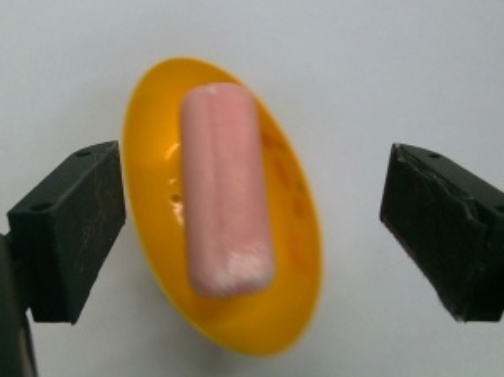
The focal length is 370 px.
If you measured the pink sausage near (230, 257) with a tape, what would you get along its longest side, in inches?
about 3.0 inches
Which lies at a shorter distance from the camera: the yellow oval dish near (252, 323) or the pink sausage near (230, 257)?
the pink sausage
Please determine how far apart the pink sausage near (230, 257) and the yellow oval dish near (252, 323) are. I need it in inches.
about 1.5 inches
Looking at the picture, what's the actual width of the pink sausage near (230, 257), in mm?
about 27 millimetres
